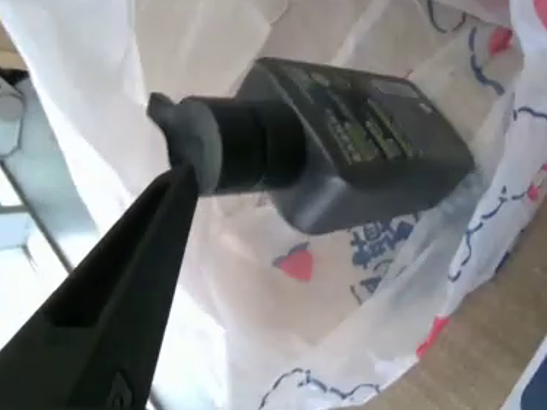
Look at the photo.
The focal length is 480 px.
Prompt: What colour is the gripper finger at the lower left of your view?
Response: The gripper finger is black.

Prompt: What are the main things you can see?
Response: A pump bottle, a plastic bag, and a gripper finger

Prompt: Compared with point (232, 2), is point (382, 156) closer to the camera? Write 1 for yes and 0 for no.
Response: 1

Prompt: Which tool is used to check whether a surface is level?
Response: A spirit level

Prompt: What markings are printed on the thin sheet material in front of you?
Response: It has red strawberry-like shapes and blue lines and writing printed on it.

Prompt: Distance between point (232, 2) and the bottle at (346, 137) please
Give it in centimetres. Number only.
Response: 16.4

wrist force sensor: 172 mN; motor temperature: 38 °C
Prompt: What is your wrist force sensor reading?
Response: The wrist force sensor reads 172 mN.

